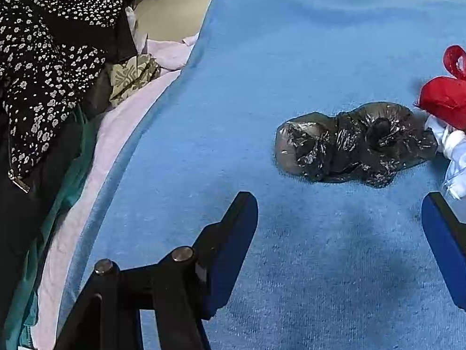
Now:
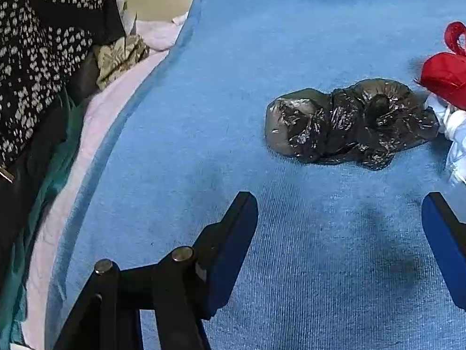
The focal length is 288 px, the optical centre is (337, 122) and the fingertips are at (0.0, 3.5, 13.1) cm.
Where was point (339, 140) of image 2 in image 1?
[344, 160]
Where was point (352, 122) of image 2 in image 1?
[356, 143]
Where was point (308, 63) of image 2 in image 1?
[315, 86]
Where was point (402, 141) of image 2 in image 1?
[401, 161]
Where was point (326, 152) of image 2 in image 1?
[332, 172]
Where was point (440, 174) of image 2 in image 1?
[439, 189]
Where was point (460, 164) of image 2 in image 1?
[457, 181]
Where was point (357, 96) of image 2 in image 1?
[360, 119]
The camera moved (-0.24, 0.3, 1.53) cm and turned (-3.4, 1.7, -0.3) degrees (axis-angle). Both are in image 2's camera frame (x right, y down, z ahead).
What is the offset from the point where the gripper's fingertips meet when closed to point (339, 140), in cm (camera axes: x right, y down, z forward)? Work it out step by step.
In image 1: (344, 160)
Lens distortion: small
Corrected for the turn = (344, 160) rotated by (3.4, -1.7, 0.3) degrees = (335, 143)
Parallax in x = 335 - 339 = -4 px, too small to triangulate
Depth ≈ 19.1 cm
Right of the camera = (x - centre x) * depth / focal length = (339 - 337) * 19.1 / 288 = 0.1 cm
Down from the camera = (y - centre y) * depth / focal length = (140 - 122) * 19.1 / 288 = 1.2 cm
From the fingertips = (right, down, depth) - fingertips = (0.1, 1.2, 19.1) - (0.0, 3.5, 13.1) = (0.1, -2.3, 6.0) cm
Between the fingers? no
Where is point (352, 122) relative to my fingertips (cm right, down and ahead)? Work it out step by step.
In image 1: (356, 143)
Lens distortion: small
Corrected for the turn = (356, 143) rotated by (3.4, -1.7, 0.3) degrees = (347, 126)
Parallax in x = 347 - 352 = -5 px, too small to triangulate
Depth ≈ 19.0 cm
Right of the camera = (x - centre x) * depth / focal length = (352 - 337) * 19.0 / 288 = 1.0 cm
Down from the camera = (y - centre y) * depth / focal length = (122 - 122) * 19.0 / 288 = 0.0 cm
From the fingertips = (right, down, depth) - fingertips = (1.0, 0.0, 19.0) - (0.0, 3.5, 13.1) = (1.0, -3.5, 5.9) cm
Between the fingers? no
